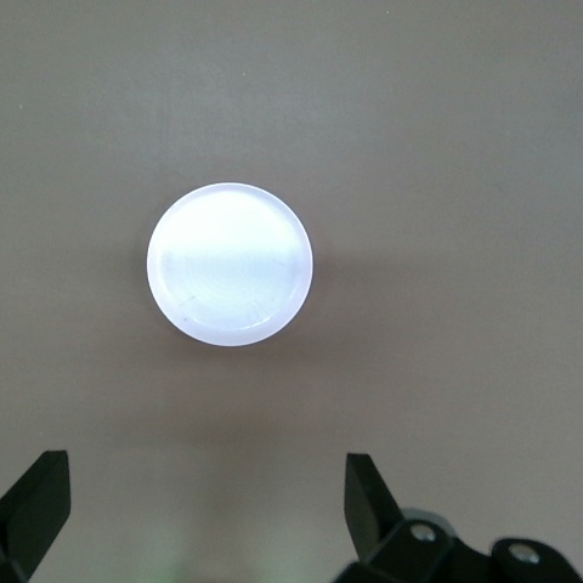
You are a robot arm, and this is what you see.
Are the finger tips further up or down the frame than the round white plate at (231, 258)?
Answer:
Down.
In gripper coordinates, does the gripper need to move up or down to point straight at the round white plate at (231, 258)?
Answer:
Up.
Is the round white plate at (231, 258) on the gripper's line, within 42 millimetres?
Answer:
Nope.
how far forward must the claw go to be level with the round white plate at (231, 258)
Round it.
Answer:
0.37 metres.
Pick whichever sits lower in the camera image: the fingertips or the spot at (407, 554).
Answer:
The spot at (407, 554).
